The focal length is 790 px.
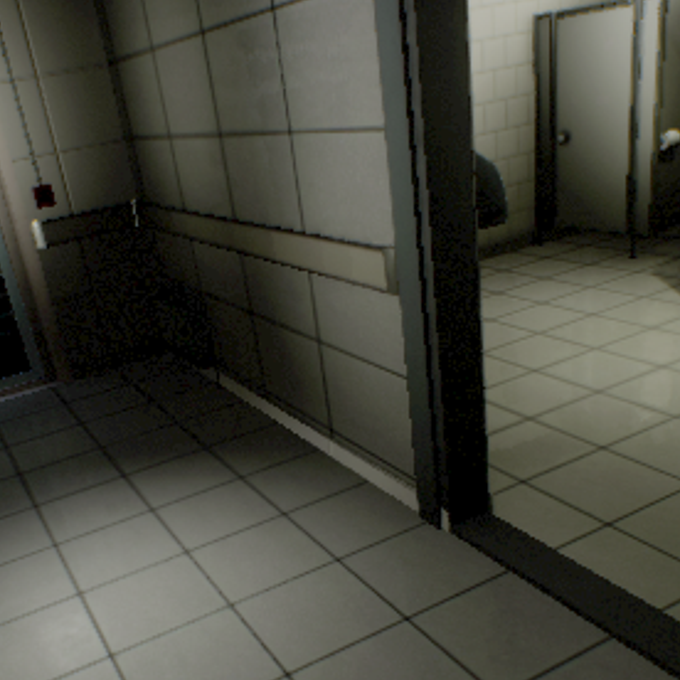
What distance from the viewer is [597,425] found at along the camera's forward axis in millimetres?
4170

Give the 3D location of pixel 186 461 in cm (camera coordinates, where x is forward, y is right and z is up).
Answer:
(433, -88, -70)

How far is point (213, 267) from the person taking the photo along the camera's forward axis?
5024 millimetres

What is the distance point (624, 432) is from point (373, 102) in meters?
2.10

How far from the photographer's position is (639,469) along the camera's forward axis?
3.68m

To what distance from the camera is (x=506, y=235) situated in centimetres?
794

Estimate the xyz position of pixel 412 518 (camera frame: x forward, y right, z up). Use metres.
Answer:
(3.48, 0.31, -0.82)

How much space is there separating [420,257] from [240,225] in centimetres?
160

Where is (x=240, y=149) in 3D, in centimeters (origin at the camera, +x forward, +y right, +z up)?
(421, -53, 94)

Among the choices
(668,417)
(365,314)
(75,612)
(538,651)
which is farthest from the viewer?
(668,417)

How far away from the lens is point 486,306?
21.0ft

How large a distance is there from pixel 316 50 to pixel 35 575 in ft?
8.32

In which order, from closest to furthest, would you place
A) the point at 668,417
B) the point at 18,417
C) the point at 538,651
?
the point at 538,651 < the point at 668,417 < the point at 18,417

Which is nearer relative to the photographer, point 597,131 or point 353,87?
point 353,87

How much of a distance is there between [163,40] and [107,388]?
2.37 m

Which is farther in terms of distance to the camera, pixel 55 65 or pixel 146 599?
pixel 55 65

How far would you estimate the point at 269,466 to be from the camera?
13.6ft

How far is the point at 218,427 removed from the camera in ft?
15.6

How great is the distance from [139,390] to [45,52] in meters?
2.34

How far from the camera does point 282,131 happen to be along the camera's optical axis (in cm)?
377

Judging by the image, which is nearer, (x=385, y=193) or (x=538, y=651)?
(x=538, y=651)

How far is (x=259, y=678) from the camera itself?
8.45ft

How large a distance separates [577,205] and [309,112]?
15.2 ft
